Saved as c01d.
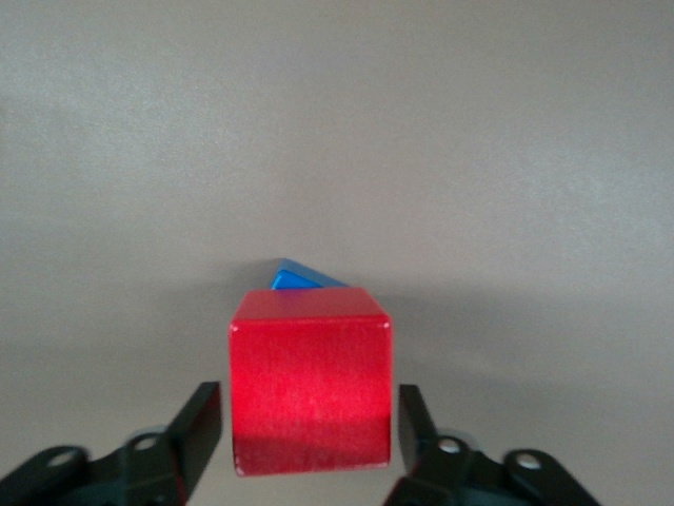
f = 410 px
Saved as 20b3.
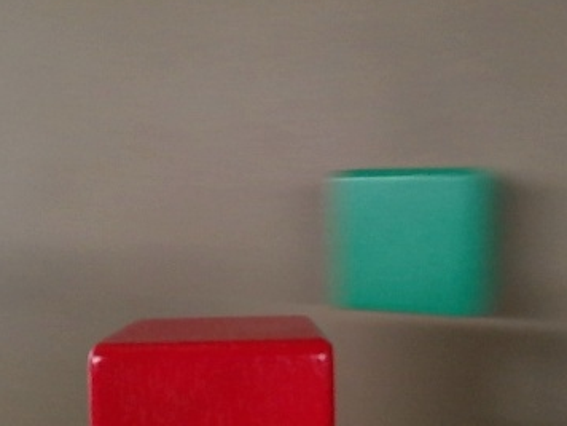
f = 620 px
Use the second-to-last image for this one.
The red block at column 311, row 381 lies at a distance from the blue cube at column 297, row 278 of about 6.6 cm.
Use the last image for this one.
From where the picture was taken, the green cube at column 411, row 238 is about 21.0 cm away.
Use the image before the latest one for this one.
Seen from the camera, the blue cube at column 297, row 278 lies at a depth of 18.4 cm.
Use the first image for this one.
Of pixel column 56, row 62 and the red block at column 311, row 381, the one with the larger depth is pixel column 56, row 62.
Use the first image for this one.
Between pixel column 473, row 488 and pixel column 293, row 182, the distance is 15.9 cm.
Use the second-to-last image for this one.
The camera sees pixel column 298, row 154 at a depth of 21.3 cm.
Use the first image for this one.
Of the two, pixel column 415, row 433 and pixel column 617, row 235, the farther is pixel column 617, row 235.
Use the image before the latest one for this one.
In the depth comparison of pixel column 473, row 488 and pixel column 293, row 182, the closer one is pixel column 473, row 488.
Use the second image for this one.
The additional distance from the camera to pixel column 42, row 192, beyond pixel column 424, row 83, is 7.9 cm.
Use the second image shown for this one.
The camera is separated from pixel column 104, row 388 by 12.5 cm.
